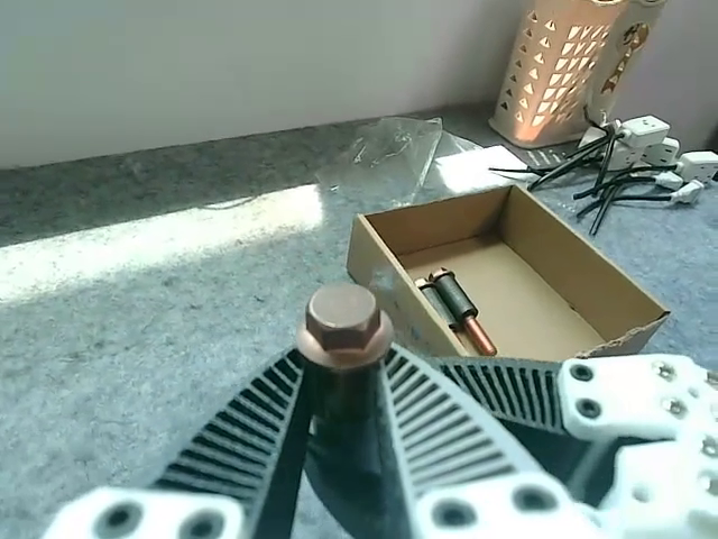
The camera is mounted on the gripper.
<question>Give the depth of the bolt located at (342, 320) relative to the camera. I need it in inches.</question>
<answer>4.2 inches</answer>
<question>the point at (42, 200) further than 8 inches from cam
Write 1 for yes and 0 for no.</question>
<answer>1</answer>
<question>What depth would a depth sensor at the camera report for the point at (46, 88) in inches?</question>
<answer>15.8 inches</answer>
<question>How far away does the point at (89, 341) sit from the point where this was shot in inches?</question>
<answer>12.0 inches</answer>
